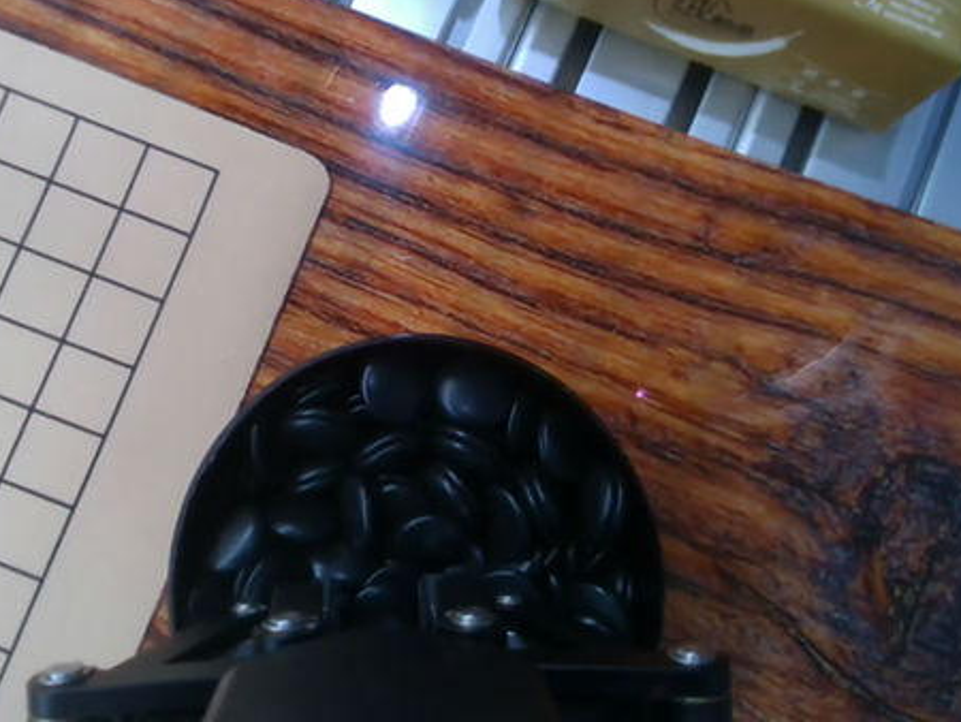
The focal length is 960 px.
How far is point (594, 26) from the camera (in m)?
0.323
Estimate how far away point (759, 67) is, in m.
0.305
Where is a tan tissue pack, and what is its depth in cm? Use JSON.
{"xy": [844, 28], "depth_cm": 27.4}
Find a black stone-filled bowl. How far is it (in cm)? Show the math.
Pixel: (417, 462)
Edges: (194, 476), (642, 497)
Span in the image = √((642 - 194)² + (497 - 476)²) = 448 px
Physical span ≈ 11.8 cm
Distance from the camera = focal length · physical span / span in the image = 960 · 11.8 / 448 = 25.3 cm
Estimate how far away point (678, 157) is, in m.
0.316
